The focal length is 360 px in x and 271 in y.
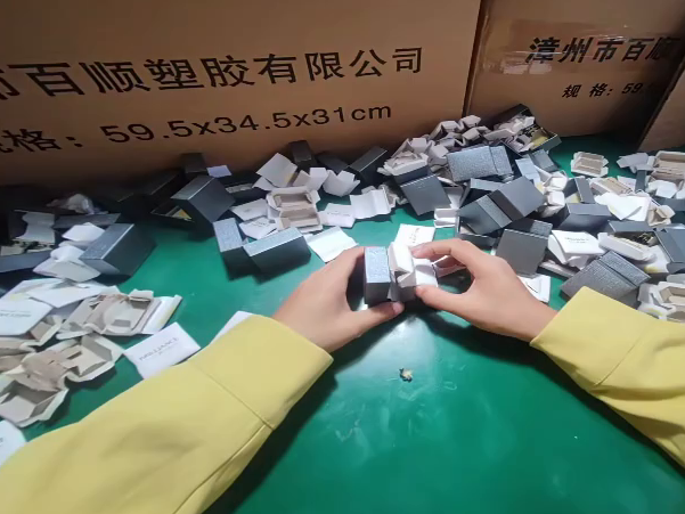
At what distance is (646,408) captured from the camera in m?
0.237

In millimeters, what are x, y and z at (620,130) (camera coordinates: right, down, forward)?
(413, -247, 436)

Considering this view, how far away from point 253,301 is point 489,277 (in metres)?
0.219

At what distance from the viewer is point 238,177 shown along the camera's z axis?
1.563 feet

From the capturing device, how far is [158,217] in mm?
458

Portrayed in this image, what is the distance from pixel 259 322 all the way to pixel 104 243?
0.594ft

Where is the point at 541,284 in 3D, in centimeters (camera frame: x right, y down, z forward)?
(19.5, 4.0, 33.9)

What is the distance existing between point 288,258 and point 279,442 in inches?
7.22

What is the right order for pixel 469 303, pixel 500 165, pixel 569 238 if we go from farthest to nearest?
pixel 500 165
pixel 569 238
pixel 469 303

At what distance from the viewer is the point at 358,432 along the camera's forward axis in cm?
30.2

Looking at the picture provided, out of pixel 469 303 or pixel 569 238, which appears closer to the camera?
pixel 469 303

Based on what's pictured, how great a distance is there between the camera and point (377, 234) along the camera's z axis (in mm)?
415

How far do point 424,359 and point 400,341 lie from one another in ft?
0.096

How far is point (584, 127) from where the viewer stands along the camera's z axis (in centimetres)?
43.4

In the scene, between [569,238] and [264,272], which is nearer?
[569,238]

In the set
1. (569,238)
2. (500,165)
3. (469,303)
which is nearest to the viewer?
(469,303)

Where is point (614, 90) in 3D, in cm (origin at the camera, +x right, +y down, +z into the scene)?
(37.5, -30.6, 39.5)

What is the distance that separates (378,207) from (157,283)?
0.231 meters

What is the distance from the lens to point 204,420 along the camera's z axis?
268 millimetres

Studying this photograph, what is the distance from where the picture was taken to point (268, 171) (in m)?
0.451

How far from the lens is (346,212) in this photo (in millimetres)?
431

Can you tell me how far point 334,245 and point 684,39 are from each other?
55.6 centimetres

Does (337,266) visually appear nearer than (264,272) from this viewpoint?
Yes
